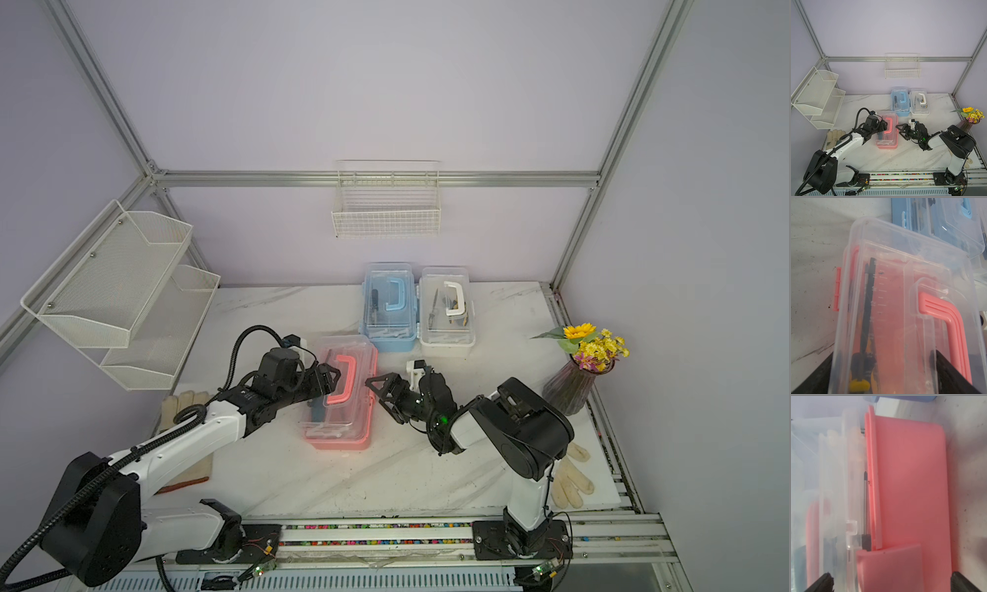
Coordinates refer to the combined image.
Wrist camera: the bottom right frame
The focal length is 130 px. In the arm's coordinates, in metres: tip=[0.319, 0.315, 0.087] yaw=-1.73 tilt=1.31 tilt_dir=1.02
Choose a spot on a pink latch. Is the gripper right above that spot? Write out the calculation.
Pink latch: pixel (889, 584)
Spot straight below the gripper: (906, 577)
Offset right in the image ≈ 0.005 m (as if seen from straight overhead; perspective puts the point's pixel left of the landing spot)
Offset up in the image ≈ 0.001 m
Image right, in the arm's axes = (cos(yaw), sin(yaw)) = (cos(-1.73), sin(-1.73)) = (-0.159, -0.987)
Image up, in the arm's axes = (-sin(yaw), cos(yaw)) = (0.987, -0.159)
Move = offset right × image right + offset up × image up = 0.005 × (-0.159, -0.987) + 0.001 × (0.987, -0.159) = (0.000, -0.005) m
New position = tip + move = (0.319, 0.315) + (0.000, -0.005) = (0.319, 0.310) m
Length of the move = √(0.000² + (-0.005)²) = 0.005 m
Lined up (within 0.02 m)? 0.005 < 0.02, so yes
